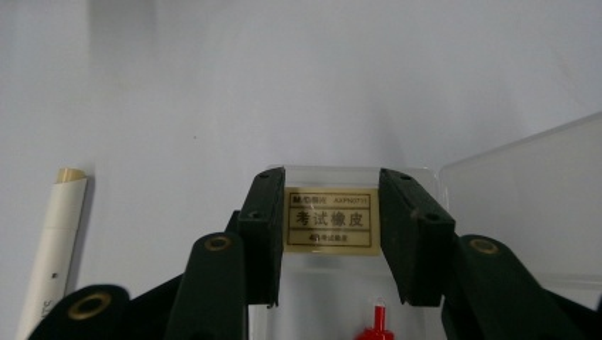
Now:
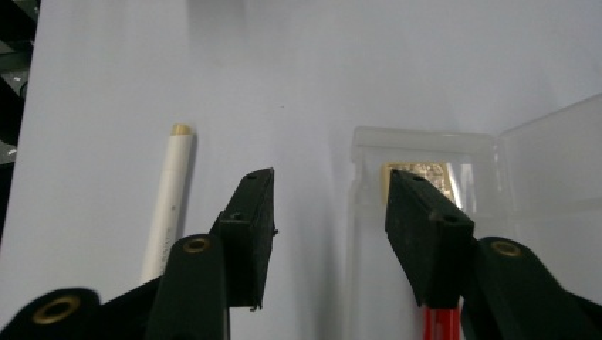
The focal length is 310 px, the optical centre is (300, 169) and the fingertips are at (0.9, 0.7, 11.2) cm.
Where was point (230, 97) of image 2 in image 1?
[134, 129]
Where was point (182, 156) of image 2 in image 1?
[70, 209]
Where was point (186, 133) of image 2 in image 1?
[77, 179]
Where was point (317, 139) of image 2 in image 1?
[234, 178]
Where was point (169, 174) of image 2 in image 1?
[51, 234]
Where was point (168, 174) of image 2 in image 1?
[49, 234]
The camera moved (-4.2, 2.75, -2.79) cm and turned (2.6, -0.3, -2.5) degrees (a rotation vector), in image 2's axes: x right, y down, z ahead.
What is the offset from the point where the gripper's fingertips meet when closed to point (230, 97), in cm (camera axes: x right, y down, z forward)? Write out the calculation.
Same point in image 1: (134, 129)
Lens distortion: small
Corrected for the turn = (134, 129) rotated by (-2.6, 0.3, 2.5) degrees = (139, 136)
Parallax in x = 139 - 230 = -91 px
Pixels from centre = 139 - 300 = -161 px
Depth = (focal length * move right - pixels from centre * move ahead) / parallax = (310 * (-4.2) - (-161) * (-2.79)) / (-91) = (-1302 - 449.19) / (-91) = -1751.19 / (-91) = 19.2 cm
Right of the camera = (x - centre x) * depth / focal length = (230 - 300) * 19.2 / 310 = -4.3 cm
Down from the camera = (y - centre y) * depth / focal length = (97 - 169) * 19.2 / 310 = -4.5 cm
Offset = (right, down, depth) - fingertips = (-4.3, -4.5, 19.2) - (0.9, 0.7, 11.2) = (-5.2, -5.2, 8.0) cm
Is that point where the fingertips would close? no
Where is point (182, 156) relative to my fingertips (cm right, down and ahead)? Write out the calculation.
Same point in image 1: (70, 209)
Lens distortion: small
Corrected for the turn = (70, 209) rotated by (-2.6, 0.3, 2.5) degrees = (69, 213)
Parallax in x = 69 - 182 = -113 px
Pixels from centre = 69 - 300 = -231 px
Depth = (focal length * move right - pixels from centre * move ahead) / parallax = (310 * (-4.2) - (-231) * (-2.79)) / (-113) = (-1302 - 644.49) / (-113) = -1946.49 / (-113) = 17.2 cm
Right of the camera = (x - centre x) * depth / focal length = (182 - 300) * 17.2 / 310 = -6.5 cm
Down from the camera = (y - centre y) * depth / focal length = (156 - 169) * 17.2 / 310 = -0.7 cm
Offset = (right, down, depth) - fingertips = (-6.5, -0.7, 17.2) - (0.9, 0.7, 11.2) = (-7.4, -1.4, 6.0) cm
Is that point where the fingertips would close? no
